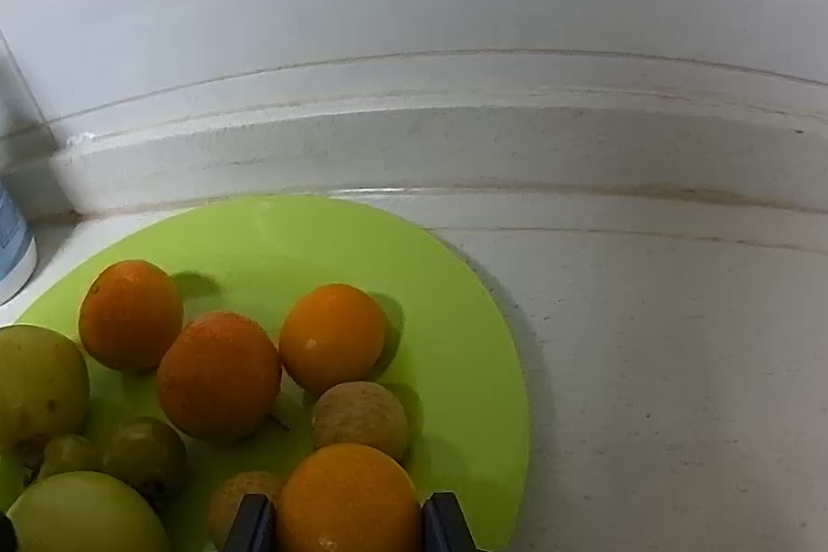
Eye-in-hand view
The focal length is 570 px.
Q1. Please report the distance between the lens and the large orange at (220, 369). Use m. Number only.
A1. 0.159

Q2. Please report the distance between the lens and the green plate at (240, 255). Use m. Number only.
A2. 0.229

Q3. Could you tell me the width of the large orange at (220, 369)? Use m. Number only.
A3. 0.035

